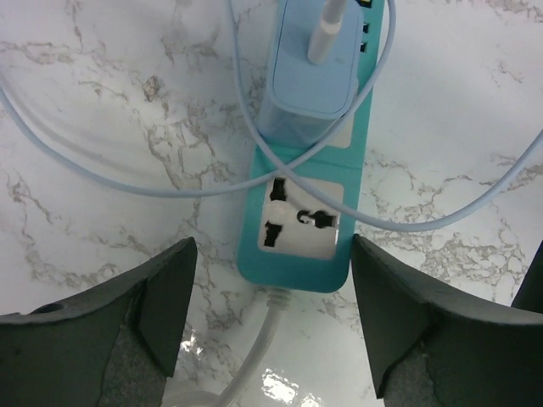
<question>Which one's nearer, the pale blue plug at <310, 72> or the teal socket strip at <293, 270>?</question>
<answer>pale blue plug</answer>
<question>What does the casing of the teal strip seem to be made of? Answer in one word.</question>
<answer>Plastic</answer>
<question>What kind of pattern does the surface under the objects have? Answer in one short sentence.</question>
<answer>It has a marble-like pattern of brownish-grey veins on white.</answer>
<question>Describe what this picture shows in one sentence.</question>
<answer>Two dark gripper fingers reach towards a teal power strip with a pale blue plug or adapter on it, with pale cables running across a marbled white surface.</answer>
